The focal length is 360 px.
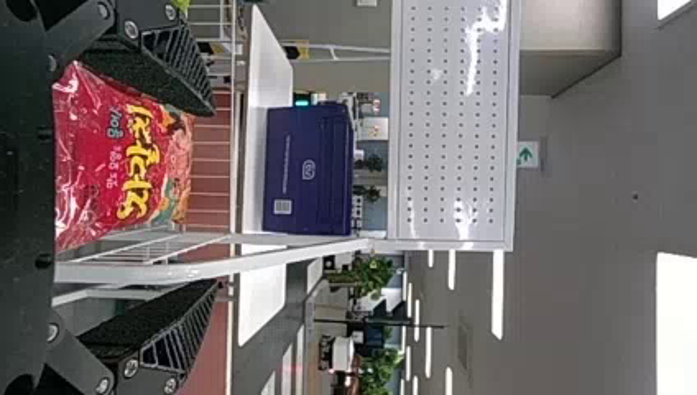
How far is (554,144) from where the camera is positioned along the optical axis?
9.329 ft

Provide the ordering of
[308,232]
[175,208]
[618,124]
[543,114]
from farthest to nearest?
[543,114] → [618,124] → [308,232] → [175,208]

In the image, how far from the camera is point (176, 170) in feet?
1.527

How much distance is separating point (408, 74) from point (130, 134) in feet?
1.246

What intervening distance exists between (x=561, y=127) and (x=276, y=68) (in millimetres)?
2288

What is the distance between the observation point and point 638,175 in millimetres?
1943

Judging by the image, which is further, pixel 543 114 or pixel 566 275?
pixel 543 114

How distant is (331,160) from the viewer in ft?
4.516

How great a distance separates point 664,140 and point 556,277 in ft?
4.401

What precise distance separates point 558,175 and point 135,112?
3.028m

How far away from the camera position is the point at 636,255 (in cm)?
192.7

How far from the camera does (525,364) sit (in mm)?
3236

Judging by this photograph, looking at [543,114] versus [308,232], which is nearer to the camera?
[308,232]

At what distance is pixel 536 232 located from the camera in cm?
310.8

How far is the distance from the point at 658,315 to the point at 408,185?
1.978m

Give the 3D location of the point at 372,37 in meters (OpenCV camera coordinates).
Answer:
(0.115, -0.989, 2.216)

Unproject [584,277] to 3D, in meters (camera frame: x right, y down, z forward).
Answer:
(1.559, 0.550, 2.394)

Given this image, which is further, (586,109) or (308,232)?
(586,109)

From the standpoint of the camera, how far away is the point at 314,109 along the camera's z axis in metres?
1.396

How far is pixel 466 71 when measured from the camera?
546 millimetres

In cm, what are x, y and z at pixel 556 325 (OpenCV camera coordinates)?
(156.9, 100.0, 274.4)

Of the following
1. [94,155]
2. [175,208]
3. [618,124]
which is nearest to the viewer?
[94,155]

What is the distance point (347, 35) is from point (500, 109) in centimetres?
191.7
